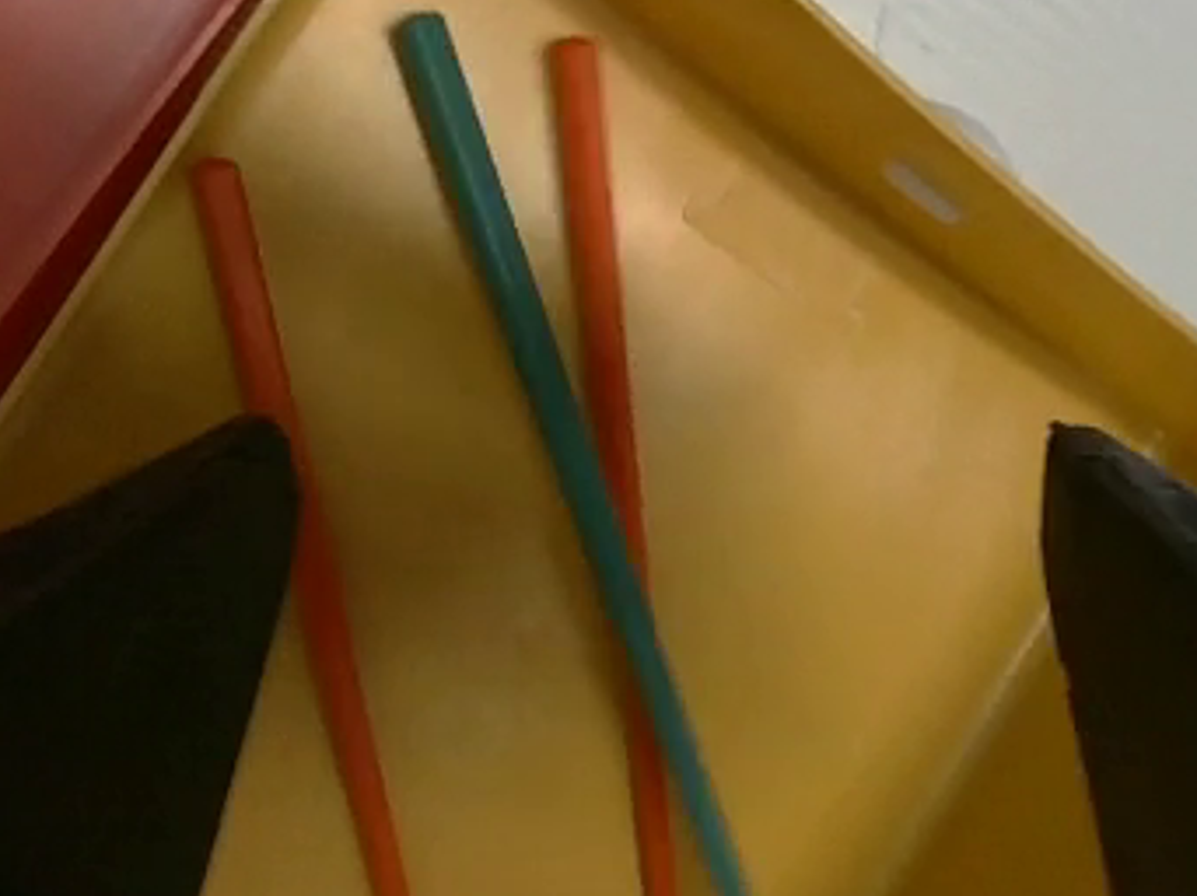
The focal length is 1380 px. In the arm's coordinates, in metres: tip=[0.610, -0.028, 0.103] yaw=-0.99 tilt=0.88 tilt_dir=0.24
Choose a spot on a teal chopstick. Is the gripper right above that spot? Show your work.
Teal chopstick: at (425, 36)
Spot straight below the gripper: (497, 365)
Gap right in the picture ≈ -0.012 m
Gap up in the picture ≈ 0.052 m
Picture right, in the arm's axes = (cos(yaw), sin(yaw)) = (cos(-0.99), sin(-0.99)) = (0.549, -0.836)
Picture up, in the arm's axes = (-sin(yaw), cos(yaw)) = (0.836, 0.549)
Move = gap right × picture right + gap up × picture up = -0.012 × (0.549, -0.836) + 0.052 × (0.836, 0.549) = (0.037, 0.039) m
Goal = tip + move = (0.610, -0.028) + (0.037, 0.039) = (0.647, 0.011) m
Length of the move = √(0.037² + 0.039²) = 0.054 m
Lined up (within 0.02 m)? 0.054 ≥ 0.02, so no
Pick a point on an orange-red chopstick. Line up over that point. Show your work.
Orange-red chopstick: at (222, 204)
Spot straight below the gripper: (497, 365)
Gap right in the picture ≈ -0.042 m
Gap up in the picture ≈ 0.027 m
Picture right, in the arm's axes = (cos(yaw), sin(yaw)) = (cos(-0.99), sin(-0.99)) = (0.549, -0.836)
Picture up, in the arm's axes = (-sin(yaw), cos(yaw)) = (0.836, 0.549)
Move = gap right × picture right + gap up × picture up = -0.042 × (0.549, -0.836) + 0.027 × (0.836, 0.549) = (0.000, 0.050) m
Goal = tip + move = (0.610, -0.028) + (0.000, 0.050) = (0.610, 0.022) m
Length of the move = √(0.000² + 0.050²) = 0.050 m
Lined up before the move (within 0.02 m)? 0.050 ≥ 0.02, so no
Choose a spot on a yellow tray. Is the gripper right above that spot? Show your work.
Yellow tray: at (866, 327)
Spot straight below the gripper: (497, 365)
Gap right in the picture ≈ 0.066 m
Gap up in the picture ≈ 0.004 m
Picture right, in the arm's axes = (cos(yaw), sin(yaw)) = (cos(-0.99), sin(-0.99)) = (0.549, -0.836)
Picture up, in the arm's axes = (-sin(yaw), cos(yaw)) = (0.836, 0.549)
Move = gap right × picture right + gap up × picture up = 0.066 × (0.549, -0.836) + 0.004 × (0.836, 0.549) = (0.040, -0.053) m
Goal = tip + move = (0.610, -0.028) + (0.040, -0.053) = (0.650, -0.081) m
Length of the move = √(0.040² + (-0.053)²) = 0.066 m
Lined up (within 0.02 m)? 0.066 ≥ 0.02, so no
